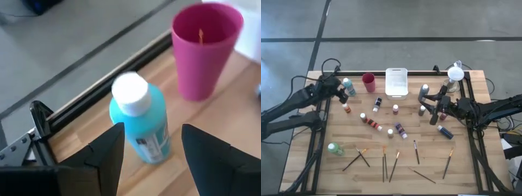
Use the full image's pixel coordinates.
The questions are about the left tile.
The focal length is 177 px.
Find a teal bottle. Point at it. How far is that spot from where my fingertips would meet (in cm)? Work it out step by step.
Where the fingertips would meet: at (153, 130), depth ~ 11.0 cm
Teal bottle: at (140, 122), depth ~ 14.2 cm
Forward = object depth - fingertip depth = 14.2 - 11.0 = 3.2 cm
Right of the fingertips ~ -0.8 cm
Down from the fingertips ~ -0.1 cm
Total distance = sqrt(forward**2 + right**2 + down**2) = sqrt(3.2**2 + (-0.8)**2 + (-0.1)**2) = 3.3 cm
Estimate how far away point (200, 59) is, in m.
0.196
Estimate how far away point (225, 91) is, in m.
0.287
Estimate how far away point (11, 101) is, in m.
1.549
